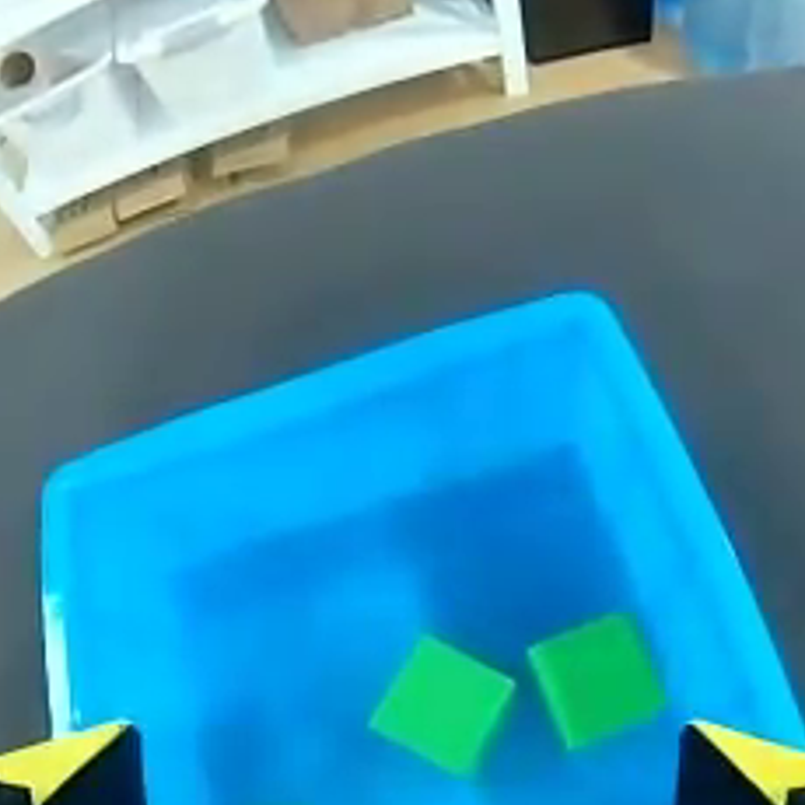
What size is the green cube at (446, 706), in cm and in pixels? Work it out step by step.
Physical size: about 3.0 cm
Edges: (395, 679), (494, 732)
Size in pixels = sqrt((494 - 395)^2 + (732 - 679)^2) = 112 px
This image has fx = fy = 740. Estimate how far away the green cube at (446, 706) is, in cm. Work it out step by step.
Depth = focal length * physical size / size in pixels = 740 * 3.0 / 112 = 19.8 cm
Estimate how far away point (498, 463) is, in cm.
24.4
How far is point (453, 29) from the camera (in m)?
1.338
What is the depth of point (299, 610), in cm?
23.8
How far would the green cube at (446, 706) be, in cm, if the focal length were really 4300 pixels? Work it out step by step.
Depth = focal length * physical size / size in pixels = 4300 * 3.0 / 112 = 115.2 cm
